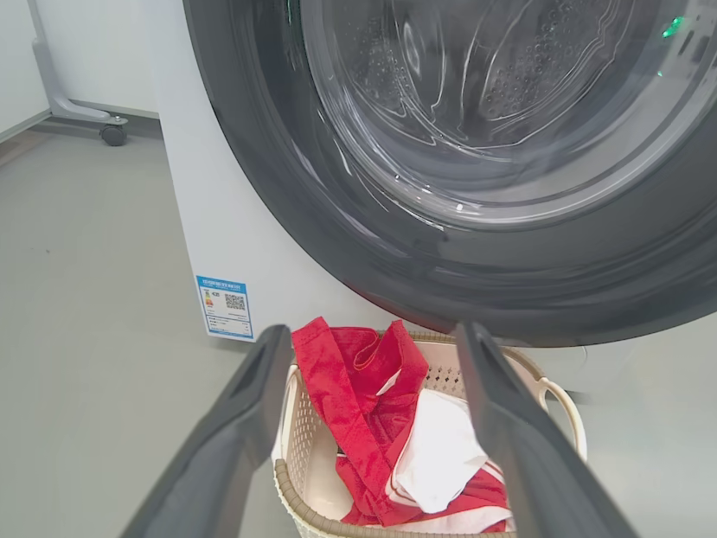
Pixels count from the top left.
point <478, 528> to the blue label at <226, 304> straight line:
15.0in
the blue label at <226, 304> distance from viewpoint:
21.2in
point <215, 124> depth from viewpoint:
15.6in
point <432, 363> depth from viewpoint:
19.7in
